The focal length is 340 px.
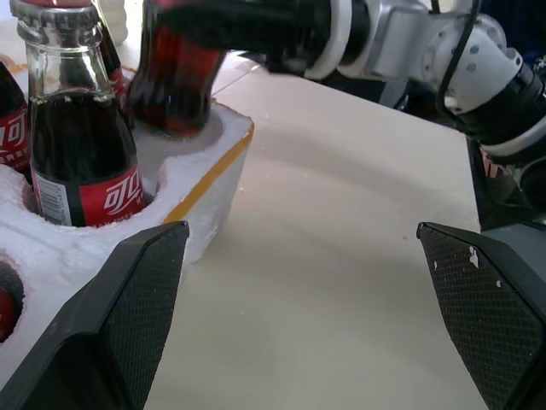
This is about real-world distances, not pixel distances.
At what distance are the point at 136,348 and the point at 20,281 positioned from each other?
10.1 centimetres

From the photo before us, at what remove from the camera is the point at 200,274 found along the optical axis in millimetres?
258

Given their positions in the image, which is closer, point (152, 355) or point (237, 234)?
point (152, 355)

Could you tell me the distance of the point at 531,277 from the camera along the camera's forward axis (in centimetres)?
6.6

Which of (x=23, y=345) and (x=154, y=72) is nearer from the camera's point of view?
(x=23, y=345)

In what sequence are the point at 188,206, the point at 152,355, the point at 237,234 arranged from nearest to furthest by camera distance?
the point at 152,355
the point at 188,206
the point at 237,234

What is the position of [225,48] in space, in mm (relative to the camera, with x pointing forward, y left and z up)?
(192, 27, 91)

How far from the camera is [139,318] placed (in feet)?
0.22

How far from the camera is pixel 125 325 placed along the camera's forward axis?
0.205ft

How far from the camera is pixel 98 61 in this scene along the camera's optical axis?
143 millimetres

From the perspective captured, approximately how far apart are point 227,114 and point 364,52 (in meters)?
0.11

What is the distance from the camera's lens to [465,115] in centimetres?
26.0

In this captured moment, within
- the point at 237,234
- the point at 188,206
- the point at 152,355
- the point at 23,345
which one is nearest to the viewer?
the point at 152,355

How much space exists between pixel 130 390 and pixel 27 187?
5.92 inches

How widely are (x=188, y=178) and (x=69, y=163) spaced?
0.201ft

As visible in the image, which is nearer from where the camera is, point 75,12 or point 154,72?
point 75,12

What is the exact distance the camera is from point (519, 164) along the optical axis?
264 millimetres

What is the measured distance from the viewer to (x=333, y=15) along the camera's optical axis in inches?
7.43

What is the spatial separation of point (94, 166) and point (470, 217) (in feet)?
1.30

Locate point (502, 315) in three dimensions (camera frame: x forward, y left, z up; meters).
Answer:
(0.065, -0.045, -0.021)

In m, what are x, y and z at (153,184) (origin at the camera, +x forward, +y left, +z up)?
(0.200, 0.071, 0.013)

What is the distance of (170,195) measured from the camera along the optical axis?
0.594 ft

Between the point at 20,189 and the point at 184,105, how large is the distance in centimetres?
10.1
